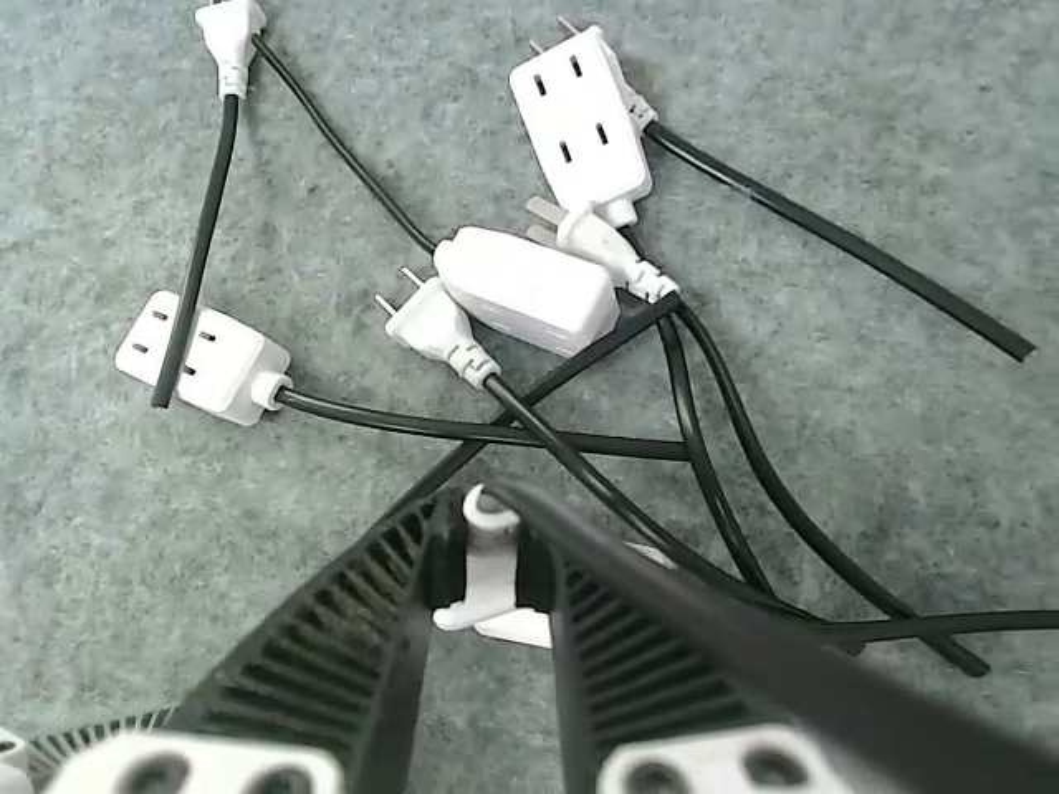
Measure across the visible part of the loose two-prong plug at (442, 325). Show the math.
Real span: about 1.8 cm
Endpoints: (417, 349), (461, 309)
Span in pixels = sqrt((461 - 417)^2 + (349 - 309)^2) = 59 px
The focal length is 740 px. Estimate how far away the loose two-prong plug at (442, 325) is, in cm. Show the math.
Distance = focal length * real span / span in pixels = 740 * 1.8 / 59 = 22.6 cm
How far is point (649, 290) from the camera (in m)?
0.219
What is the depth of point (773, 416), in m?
0.211
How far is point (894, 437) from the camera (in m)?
0.203
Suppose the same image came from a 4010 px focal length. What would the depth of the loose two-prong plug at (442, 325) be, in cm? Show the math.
Distance = focal length * real span / span in pixels = 4010 * 1.8 / 59 = 122.3 cm
